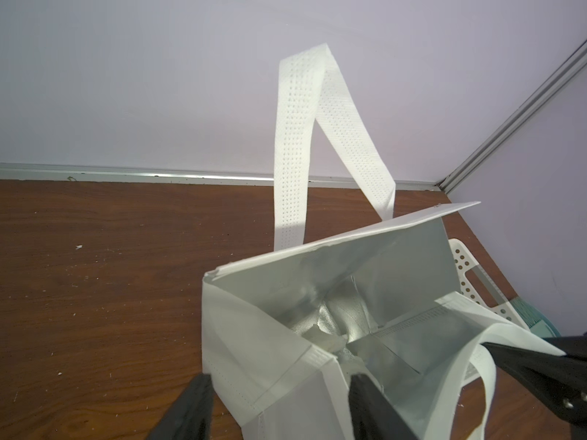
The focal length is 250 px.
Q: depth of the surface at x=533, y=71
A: Looks like 567 mm.
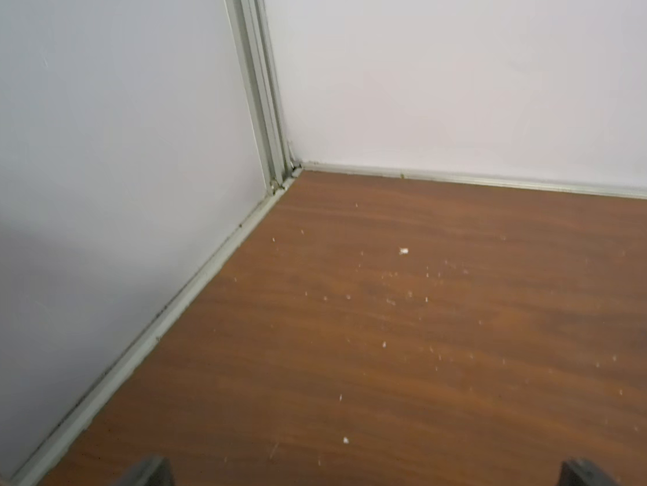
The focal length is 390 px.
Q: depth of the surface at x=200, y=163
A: Looks like 403 mm.
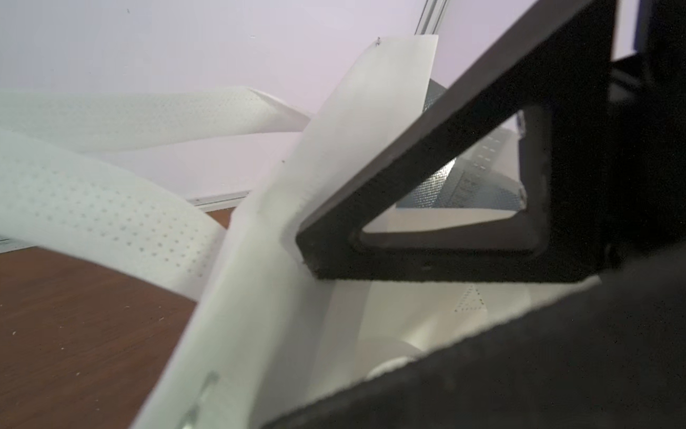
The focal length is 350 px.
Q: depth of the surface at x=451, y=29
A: Looks like 658 mm.
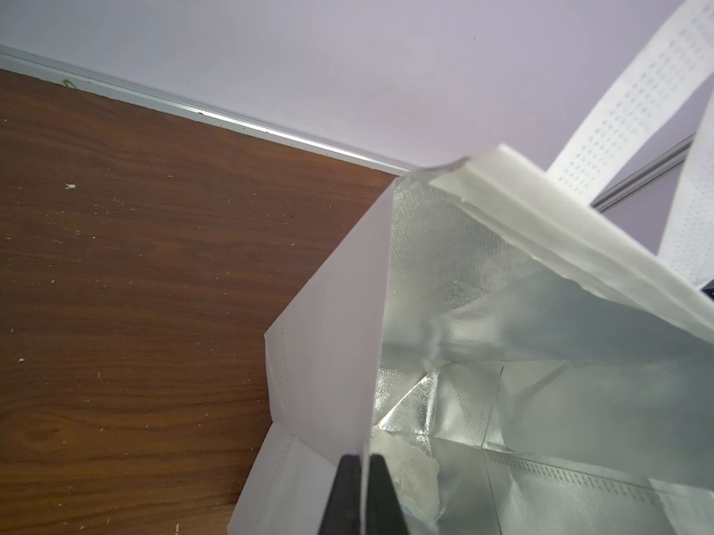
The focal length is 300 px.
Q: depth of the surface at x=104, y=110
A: Looks like 379 mm.
